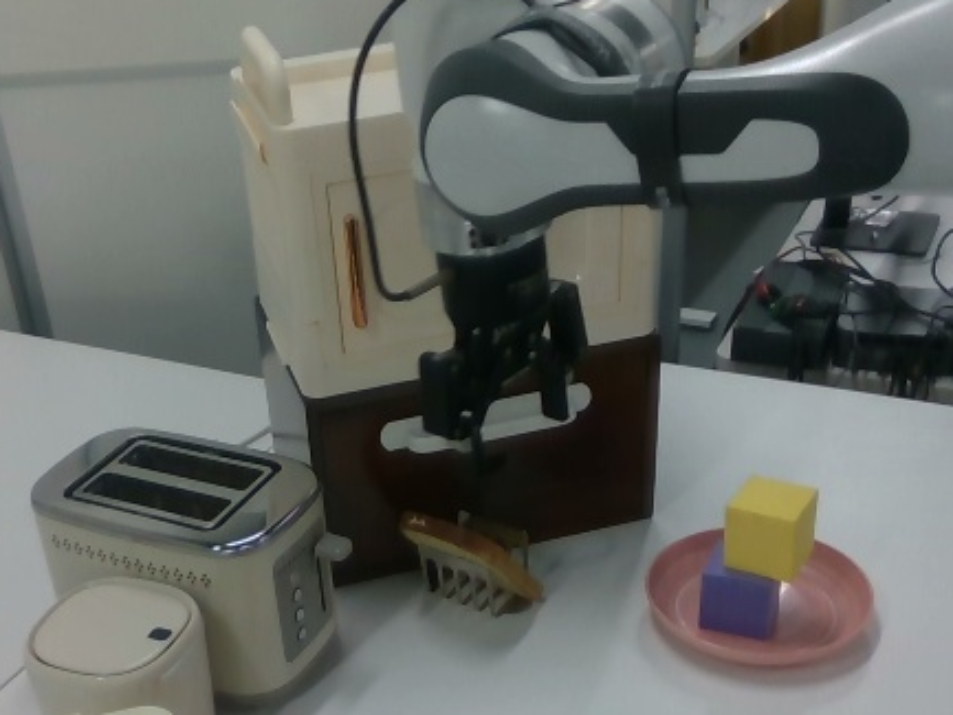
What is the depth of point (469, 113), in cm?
70.7
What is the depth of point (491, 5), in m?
0.79
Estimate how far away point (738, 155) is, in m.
0.65
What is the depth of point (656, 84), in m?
0.66
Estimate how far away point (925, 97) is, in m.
0.61
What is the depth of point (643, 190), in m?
0.69
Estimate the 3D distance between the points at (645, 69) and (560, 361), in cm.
26.7
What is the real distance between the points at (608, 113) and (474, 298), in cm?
23.4
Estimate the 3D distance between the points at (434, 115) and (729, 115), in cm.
16.0
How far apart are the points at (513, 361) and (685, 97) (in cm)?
31.3
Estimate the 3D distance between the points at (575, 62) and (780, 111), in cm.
12.9
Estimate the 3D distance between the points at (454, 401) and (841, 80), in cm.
35.6
